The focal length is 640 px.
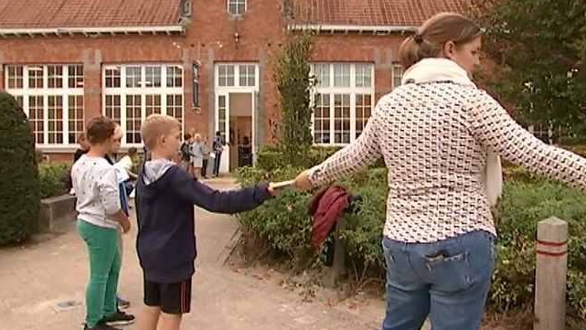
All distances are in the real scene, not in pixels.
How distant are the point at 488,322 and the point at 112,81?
2002 cm

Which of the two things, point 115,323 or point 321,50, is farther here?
point 321,50

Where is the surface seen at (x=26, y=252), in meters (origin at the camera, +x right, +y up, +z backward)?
(-3.46, -1.14, -8.47)

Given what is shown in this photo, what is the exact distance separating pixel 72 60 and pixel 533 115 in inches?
616

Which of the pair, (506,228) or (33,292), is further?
(33,292)

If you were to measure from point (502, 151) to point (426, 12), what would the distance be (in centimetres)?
2154

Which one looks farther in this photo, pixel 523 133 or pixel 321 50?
pixel 321 50

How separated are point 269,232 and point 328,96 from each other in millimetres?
16056

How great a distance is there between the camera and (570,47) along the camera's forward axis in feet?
45.2

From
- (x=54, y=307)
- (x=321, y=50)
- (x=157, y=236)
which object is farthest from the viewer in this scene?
(x=321, y=50)

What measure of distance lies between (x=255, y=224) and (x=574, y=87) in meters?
9.95

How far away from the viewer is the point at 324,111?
2292 centimetres

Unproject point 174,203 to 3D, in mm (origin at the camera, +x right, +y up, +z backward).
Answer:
(-657, -212, -3580)

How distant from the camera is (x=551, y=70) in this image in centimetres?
1470

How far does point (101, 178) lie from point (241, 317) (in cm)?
168

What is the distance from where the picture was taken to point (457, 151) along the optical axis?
93.2 inches

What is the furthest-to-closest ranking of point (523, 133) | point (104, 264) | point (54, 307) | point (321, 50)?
point (321, 50), point (54, 307), point (104, 264), point (523, 133)

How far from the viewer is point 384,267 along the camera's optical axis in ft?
19.6

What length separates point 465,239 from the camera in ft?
7.69

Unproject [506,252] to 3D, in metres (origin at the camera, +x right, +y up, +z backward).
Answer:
(1.64, -0.68, -4.95)

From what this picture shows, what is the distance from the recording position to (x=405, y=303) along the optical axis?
2.58 m

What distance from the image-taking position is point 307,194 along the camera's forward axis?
688cm

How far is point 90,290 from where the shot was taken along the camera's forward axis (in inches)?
191
